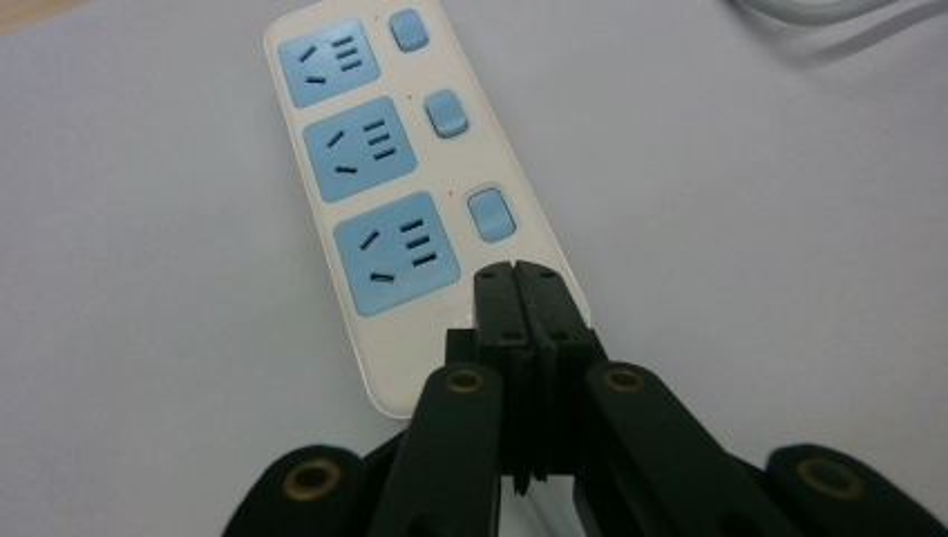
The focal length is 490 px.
- Ignore everything else; how wide is the blue switch seen at [495, 224]? I need it in m. Use a full sentence.
- The real width of the blue switch seen at [495, 224] is roughly 0.012 meters.
- How much distance lies between the blue switch seen at [495, 224] and the power strip seen at [423, 200], point to point? I need it in m. Use a full sentence.
- The power strip seen at [423, 200] lies at a distance from the blue switch seen at [495, 224] of about 0.025 meters.
